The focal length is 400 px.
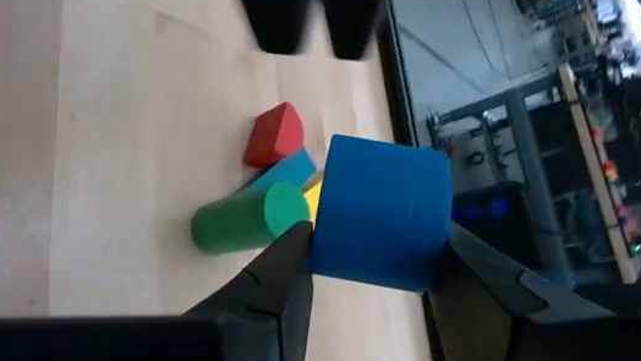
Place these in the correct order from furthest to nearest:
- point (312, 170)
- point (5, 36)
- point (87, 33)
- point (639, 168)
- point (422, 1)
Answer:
point (422, 1) → point (639, 168) → point (312, 170) → point (87, 33) → point (5, 36)

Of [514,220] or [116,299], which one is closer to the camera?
[116,299]

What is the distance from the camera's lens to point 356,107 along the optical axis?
37.0 centimetres

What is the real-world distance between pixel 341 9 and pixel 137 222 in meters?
0.140

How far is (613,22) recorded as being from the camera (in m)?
3.752

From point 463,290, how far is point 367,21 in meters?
0.085

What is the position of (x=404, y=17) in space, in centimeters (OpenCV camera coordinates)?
(60.9, -118.1, 281.7)

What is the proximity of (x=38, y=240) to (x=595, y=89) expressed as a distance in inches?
121.73

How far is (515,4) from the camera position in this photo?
14.120 feet

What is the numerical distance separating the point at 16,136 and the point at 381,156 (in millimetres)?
157

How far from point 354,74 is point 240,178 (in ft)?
0.611

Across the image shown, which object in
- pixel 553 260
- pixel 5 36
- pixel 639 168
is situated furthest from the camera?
pixel 639 168

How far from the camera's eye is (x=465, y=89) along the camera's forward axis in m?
3.382

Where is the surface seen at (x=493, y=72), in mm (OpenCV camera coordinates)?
(1828, -1136, 4092)

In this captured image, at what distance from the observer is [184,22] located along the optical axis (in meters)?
0.242

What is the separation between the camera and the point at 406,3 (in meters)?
2.932

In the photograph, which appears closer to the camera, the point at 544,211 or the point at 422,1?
the point at 544,211

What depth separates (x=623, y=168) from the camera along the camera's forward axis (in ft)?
8.045

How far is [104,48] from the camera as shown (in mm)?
201

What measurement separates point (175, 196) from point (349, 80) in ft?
0.713

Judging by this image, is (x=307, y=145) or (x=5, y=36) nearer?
(x=5, y=36)

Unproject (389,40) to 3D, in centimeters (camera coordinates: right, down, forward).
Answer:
(7.6, -15.3, 42.9)

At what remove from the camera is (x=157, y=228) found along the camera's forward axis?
20.1cm
